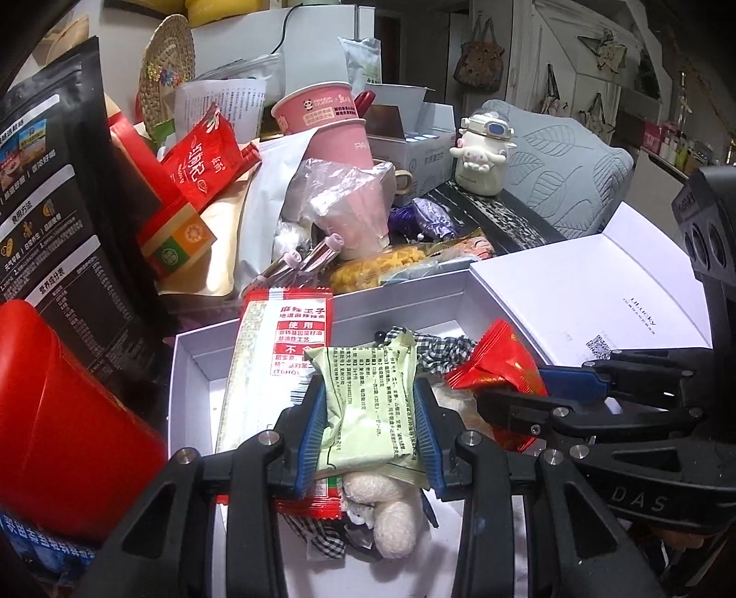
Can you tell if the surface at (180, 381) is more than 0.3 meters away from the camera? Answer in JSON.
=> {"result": false}
